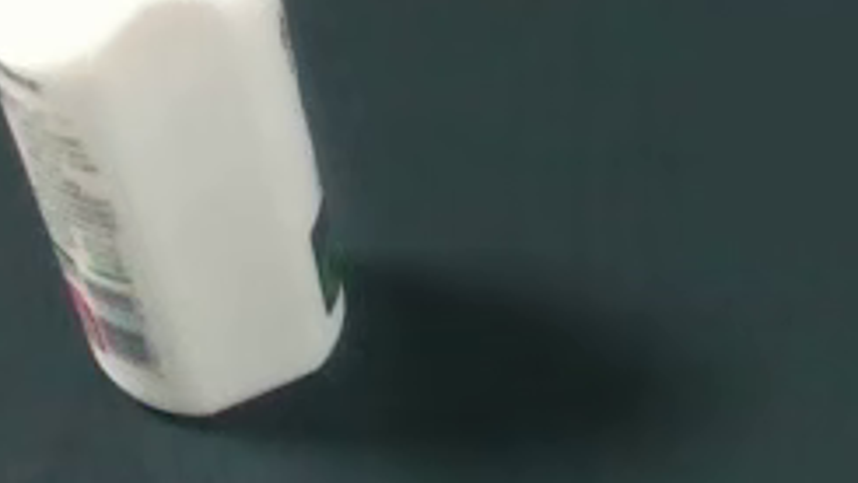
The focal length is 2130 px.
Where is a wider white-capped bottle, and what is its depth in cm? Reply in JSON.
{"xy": [148, 71], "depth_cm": 41.0}
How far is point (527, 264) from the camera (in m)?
0.517
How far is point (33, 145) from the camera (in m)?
0.426
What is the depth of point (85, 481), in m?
0.471
